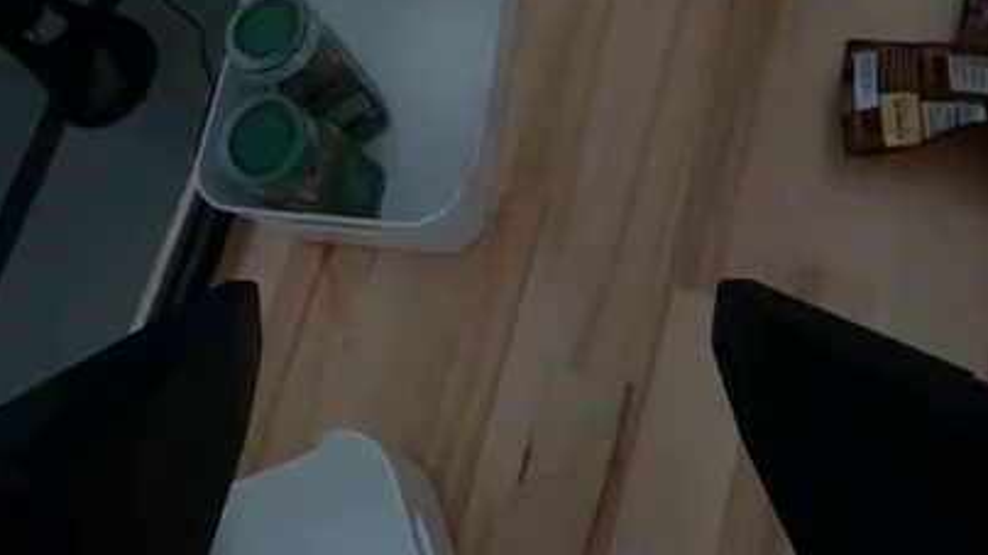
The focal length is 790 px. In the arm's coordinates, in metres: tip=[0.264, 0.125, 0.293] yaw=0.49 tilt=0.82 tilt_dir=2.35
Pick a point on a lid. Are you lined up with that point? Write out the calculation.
Lid: pixel (265, 147)
Going straight down, the gripper lands at: (636, 478)
Error right in the image ≈ -0.139 m
Error up in the image ≈ 0.133 m
Image right, in the arm's axes = (cos(yaw), sin(yaw)) = (cos(0.49), sin(0.49)) = (0.882, 0.471)
Image up, in the arm's axes = (-sin(yaw), cos(yaw)) = (-0.471, 0.882)
Move = error right × image right + error up × image up = -0.139 × (0.882, 0.471) + 0.133 × (-0.471, 0.882) = (-0.185, 0.052) m
New position = tip + move = (0.264, 0.125) + (-0.185, 0.052) = (0.079, 0.177) m
Distance to move = √((-0.185)² + 0.052²) = 0.192 m
Lined up (within 0.02 m)? 0.192 ≥ 0.02, so no
